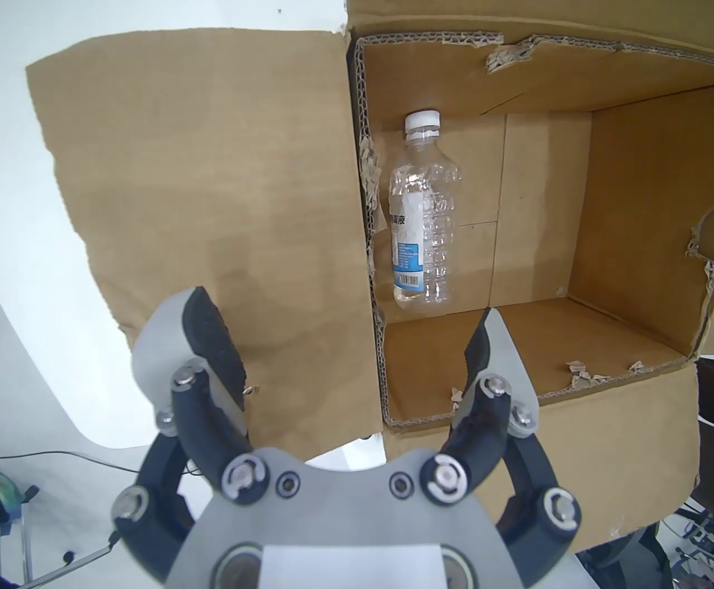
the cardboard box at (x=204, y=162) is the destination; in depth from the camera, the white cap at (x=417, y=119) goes closer
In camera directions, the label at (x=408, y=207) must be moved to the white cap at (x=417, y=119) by 0.5 cm right, 7.2 cm up and 1.7 cm back.
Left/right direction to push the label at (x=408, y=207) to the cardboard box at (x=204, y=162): left.
